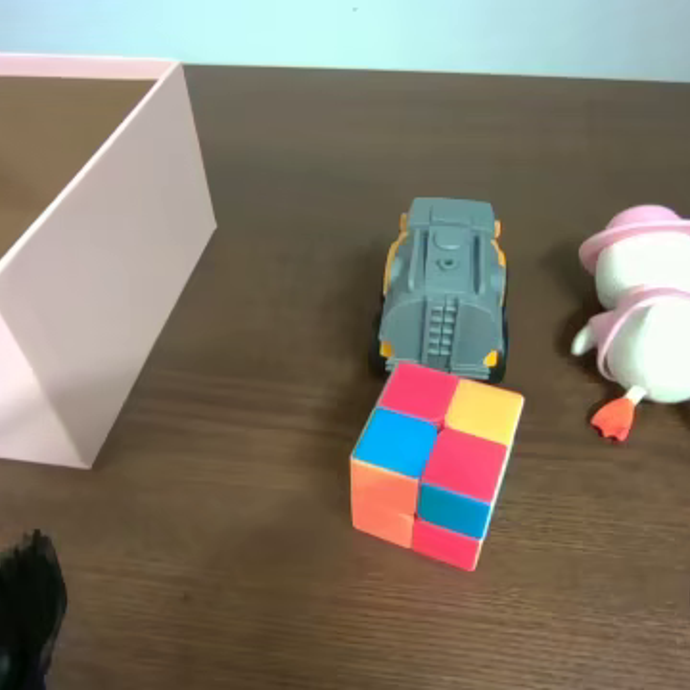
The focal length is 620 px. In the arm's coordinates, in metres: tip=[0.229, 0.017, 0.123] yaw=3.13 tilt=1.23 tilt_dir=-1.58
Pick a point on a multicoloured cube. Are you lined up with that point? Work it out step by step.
Multicoloured cube: at (439, 466)
Going straight down, the gripper lands: below the picture
Error right in the picture: about 0.025 m
Error up in the picture: about 0.076 m
Picture right, in the arm's axes = (cos(yaw), sin(yaw)) = (cos(3.13), sin(3.13)) = (-1.000, 0.012)
Picture up, in the arm's axes = (-sin(yaw), cos(yaw)) = (-0.012, -1.000)
Move = error right * picture right + error up * picture up = 0.025 * (-1.000, 0.012) + 0.076 * (-0.012, -1.000) = (-0.026, -0.076) m
Goal = tip + move = (0.229, 0.017) + (-0.026, -0.076) = (0.203, -0.059) m
Distance to move = sqrt((-0.026)^2 + (-0.076)^2) = 0.080 m
Lined up (within 0.02 m)? 0.080 >= 0.02, so no
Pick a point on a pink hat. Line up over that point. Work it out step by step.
Pink hat: at (650, 221)
Going straight down, the gripper lands: below the picture
Error right in the picture: about 0.139 m
Error up in the picture: about 0.218 m
Picture right, in the arm's axes = (cos(yaw), sin(yaw)) = (cos(3.13), sin(3.13)) = (-1.000, 0.012)
Picture up, in the arm's axes = (-sin(yaw), cos(yaw)) = (-0.012, -1.000)
Move = error right * picture right + error up * picture up = 0.139 * (-1.000, 0.012) + 0.218 * (-0.012, -1.000) = (-0.142, -0.216) m
Goal = tip + move = (0.229, 0.017) + (-0.142, -0.216) = (0.087, -0.199) m
Distance to move = sqrt((-0.142)^2 + (-0.216)^2) = 0.258 m
Lined up to begin with (within 0.02 m)? 0.258 >= 0.02, so no
